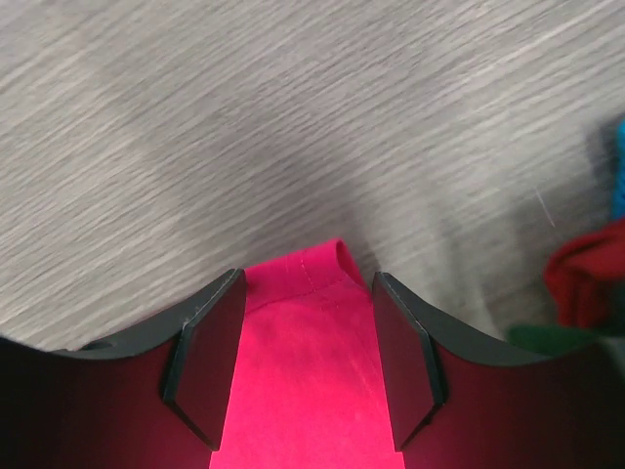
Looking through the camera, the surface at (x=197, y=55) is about 148 millimeters away.
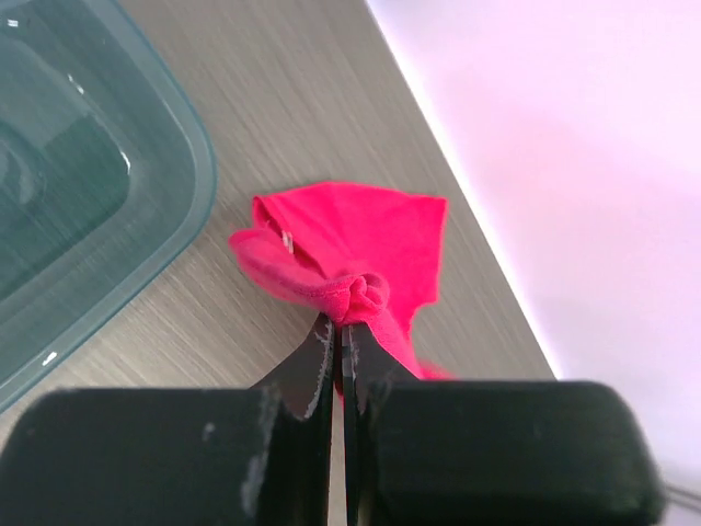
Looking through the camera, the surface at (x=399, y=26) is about 537 millimeters away.
